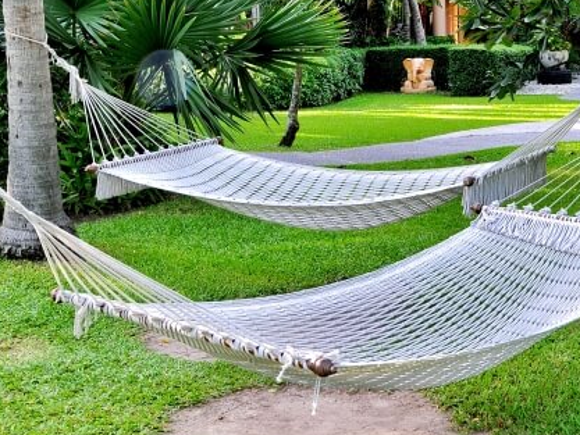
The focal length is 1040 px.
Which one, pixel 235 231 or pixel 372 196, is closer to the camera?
pixel 372 196

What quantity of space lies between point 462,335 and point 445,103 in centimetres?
1136

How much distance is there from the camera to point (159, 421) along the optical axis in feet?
10.8

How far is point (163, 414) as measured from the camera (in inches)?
132

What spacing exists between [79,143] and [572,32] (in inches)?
121

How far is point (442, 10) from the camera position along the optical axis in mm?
20410

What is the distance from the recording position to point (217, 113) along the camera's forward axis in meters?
6.08

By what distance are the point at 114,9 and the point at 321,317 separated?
364 centimetres

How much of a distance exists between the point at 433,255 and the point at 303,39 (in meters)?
3.32

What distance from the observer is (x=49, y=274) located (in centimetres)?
507

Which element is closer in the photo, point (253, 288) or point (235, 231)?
point (253, 288)

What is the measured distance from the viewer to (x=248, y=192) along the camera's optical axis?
4.05 metres

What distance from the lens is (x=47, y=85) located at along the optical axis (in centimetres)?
520

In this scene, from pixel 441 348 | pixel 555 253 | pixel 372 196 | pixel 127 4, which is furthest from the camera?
pixel 127 4

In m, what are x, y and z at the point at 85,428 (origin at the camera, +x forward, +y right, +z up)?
(3.22, -0.62, -0.64)

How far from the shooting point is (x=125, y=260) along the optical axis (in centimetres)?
537

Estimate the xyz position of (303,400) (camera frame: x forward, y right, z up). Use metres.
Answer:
(3.54, 0.05, -0.62)

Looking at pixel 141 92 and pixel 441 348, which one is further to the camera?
pixel 141 92

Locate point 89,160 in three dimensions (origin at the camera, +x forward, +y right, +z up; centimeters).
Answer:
(667, -125, 36)

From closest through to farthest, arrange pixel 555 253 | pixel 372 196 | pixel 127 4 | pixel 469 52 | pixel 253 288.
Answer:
pixel 555 253 < pixel 372 196 < pixel 253 288 < pixel 127 4 < pixel 469 52

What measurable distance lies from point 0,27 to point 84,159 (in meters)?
1.05

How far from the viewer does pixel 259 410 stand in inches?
135

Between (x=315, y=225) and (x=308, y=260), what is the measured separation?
1.33 m
